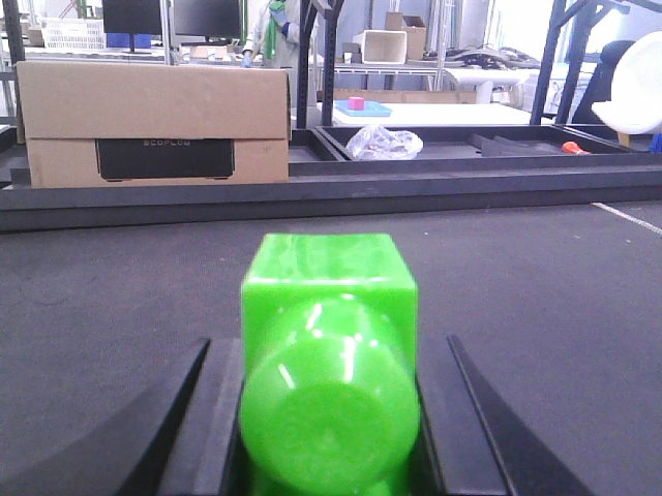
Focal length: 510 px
Guess how far pixel (413,319) is from the lens. Roughly is fine. 96 millimeters
Work out how far the belt at pixel (538,290) is from the glossy green block at pixel (329,311). Roughly is fine. 776 millimeters
Identify the one closer to the camera: the glossy green block at pixel (329,311) or the crumpled plastic bag at pixel (383,143). the glossy green block
